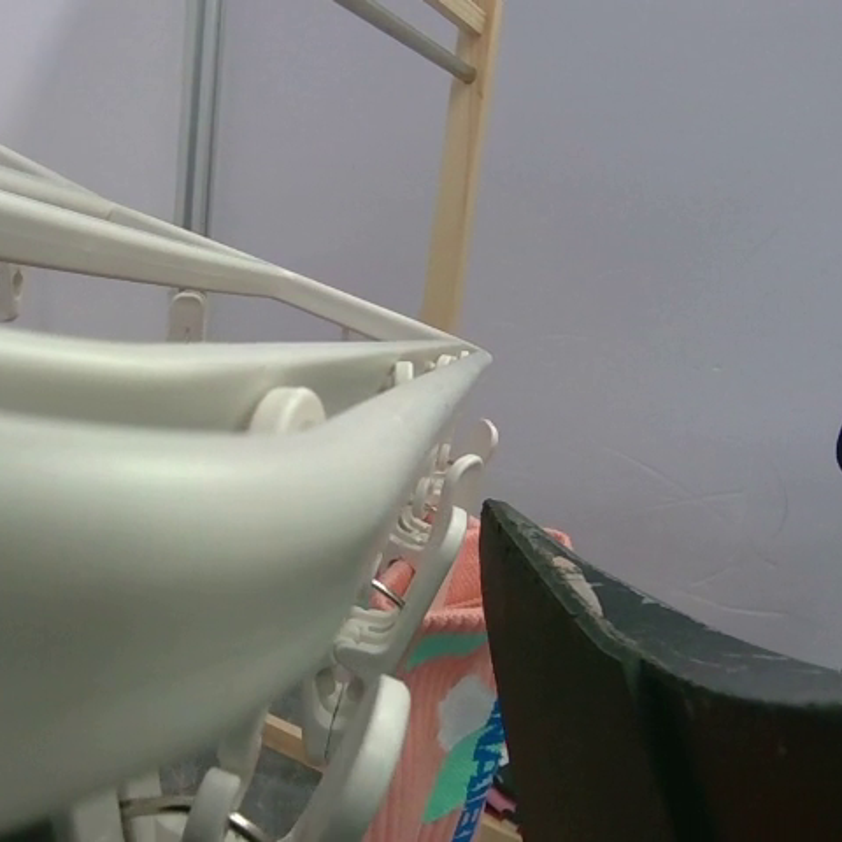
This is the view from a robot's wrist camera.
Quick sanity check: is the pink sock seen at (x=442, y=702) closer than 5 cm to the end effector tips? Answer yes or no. no
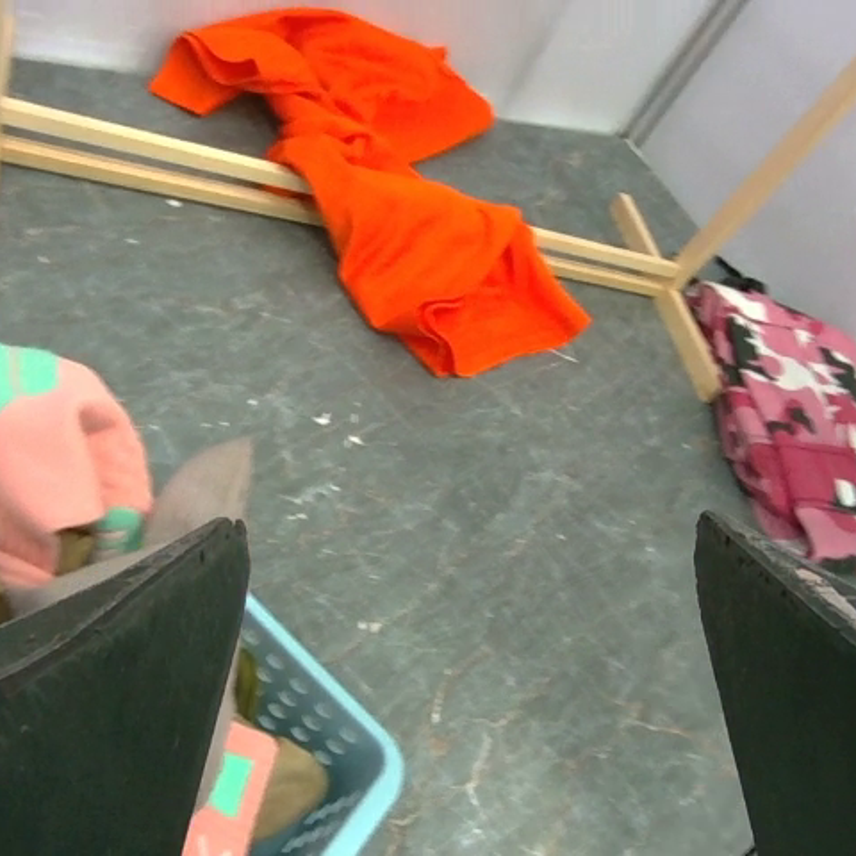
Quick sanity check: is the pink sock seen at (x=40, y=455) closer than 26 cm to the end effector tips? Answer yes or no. yes
